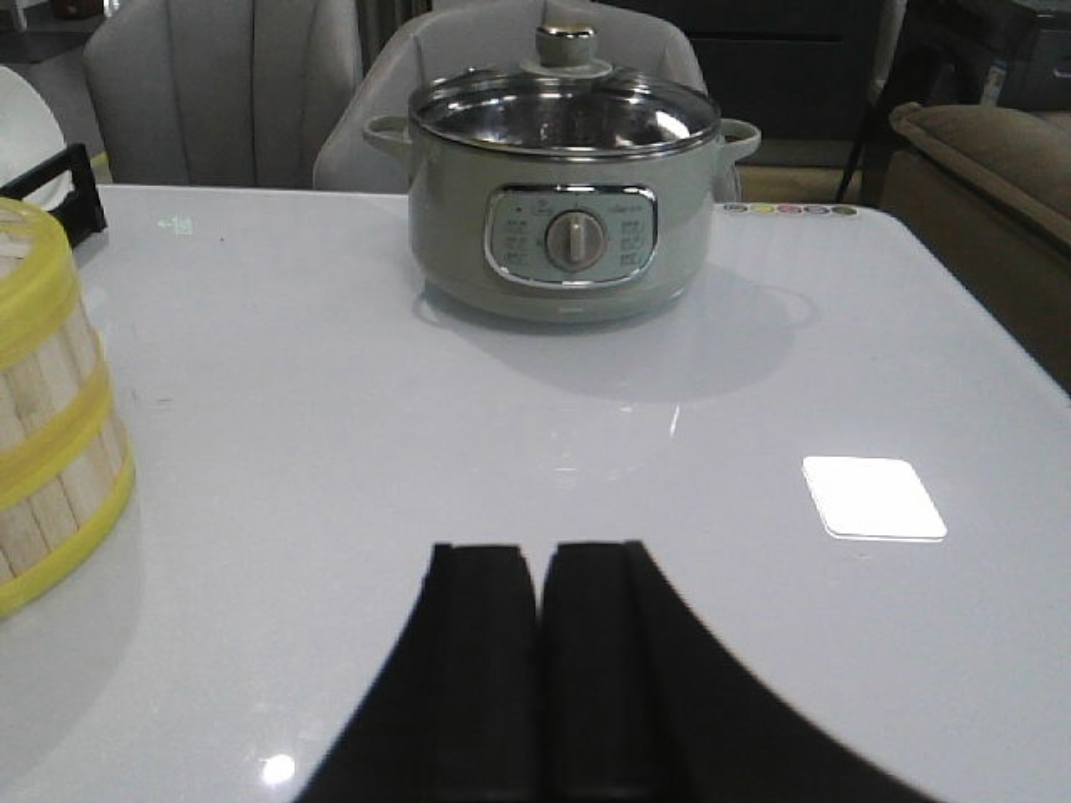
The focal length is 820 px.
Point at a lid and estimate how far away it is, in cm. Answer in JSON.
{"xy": [571, 112], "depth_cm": 61.4}
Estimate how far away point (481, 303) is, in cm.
60.7
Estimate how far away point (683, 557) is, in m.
0.417
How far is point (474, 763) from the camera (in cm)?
8.0
